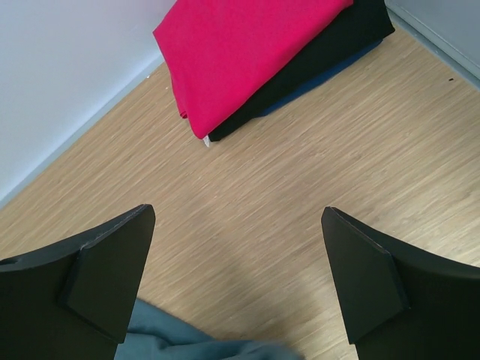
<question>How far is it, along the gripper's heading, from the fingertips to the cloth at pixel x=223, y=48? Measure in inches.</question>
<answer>11.5</answer>
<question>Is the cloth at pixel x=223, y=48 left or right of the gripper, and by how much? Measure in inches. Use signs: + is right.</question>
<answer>-0.8</answer>
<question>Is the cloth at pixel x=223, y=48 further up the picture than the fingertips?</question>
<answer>yes</answer>
